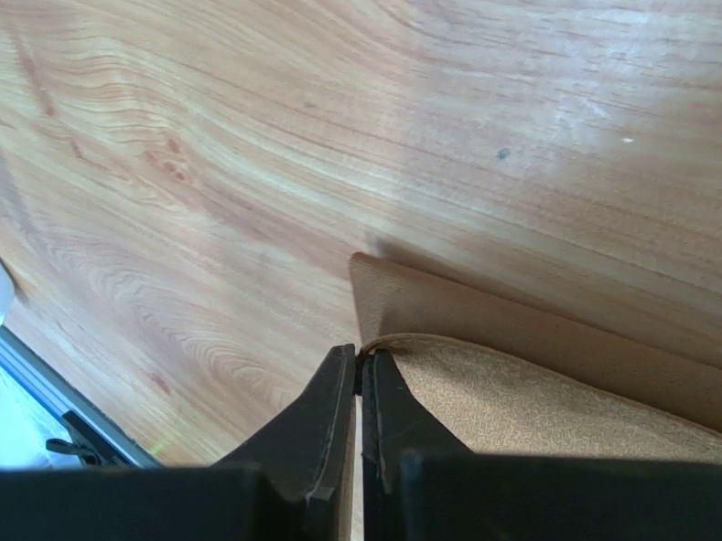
Input: Is the surface at (43, 141) out past 10 cm from the camera? True or false?
Output: true
Input: Is the surface at (155, 250) out past 40 cm from the camera? True or false?
Output: false
Input: Is the surface at (717, 218) out past 7 cm from the camera? True or false?
Output: true
Input: Is the surface at (659, 255) out past 7 cm from the camera? True or false?
Output: true
Input: Is the surface at (585, 540) out past 2 cm from the camera? True or false?
Output: true
Input: Is the surface at (280, 209) out past 10 cm from the camera? True or false?
Output: true
